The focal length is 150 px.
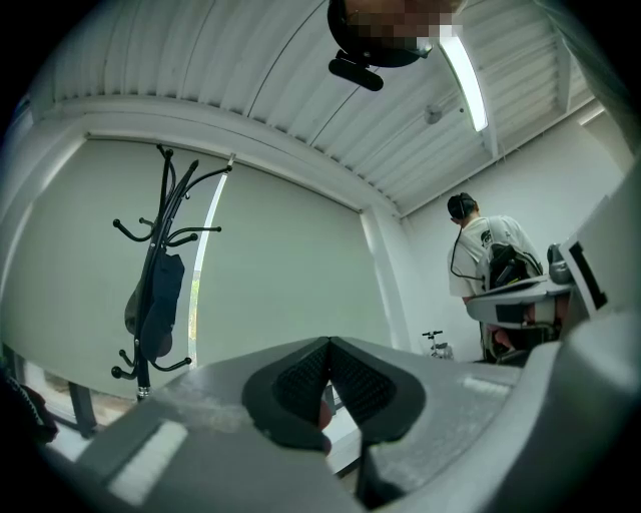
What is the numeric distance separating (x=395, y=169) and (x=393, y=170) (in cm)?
3.3

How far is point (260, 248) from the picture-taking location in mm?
1029

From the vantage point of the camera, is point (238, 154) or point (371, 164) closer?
point (238, 154)

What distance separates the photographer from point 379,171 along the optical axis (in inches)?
74.30

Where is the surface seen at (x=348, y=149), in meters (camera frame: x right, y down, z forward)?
(0.275, -1.314, 1.559)

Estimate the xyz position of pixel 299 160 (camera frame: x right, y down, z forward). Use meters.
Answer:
(-0.262, -1.045, 1.415)

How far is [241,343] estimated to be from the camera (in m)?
0.726

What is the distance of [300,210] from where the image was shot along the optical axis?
143.2 cm

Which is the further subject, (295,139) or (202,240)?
(295,139)

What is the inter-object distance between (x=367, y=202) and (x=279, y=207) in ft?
4.382

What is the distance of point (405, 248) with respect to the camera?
2.189 meters

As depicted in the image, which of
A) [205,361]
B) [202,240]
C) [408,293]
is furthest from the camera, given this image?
[408,293]

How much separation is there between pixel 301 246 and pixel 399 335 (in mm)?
1369

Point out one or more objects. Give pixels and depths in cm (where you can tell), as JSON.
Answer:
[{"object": "pale blind", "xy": [270, 249], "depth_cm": 107.8}, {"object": "strip light", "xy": [464, 69]}]

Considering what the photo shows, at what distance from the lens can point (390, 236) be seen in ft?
6.519

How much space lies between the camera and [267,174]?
135.8 cm

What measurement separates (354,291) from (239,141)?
1.787 metres

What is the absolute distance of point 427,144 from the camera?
4.747 feet
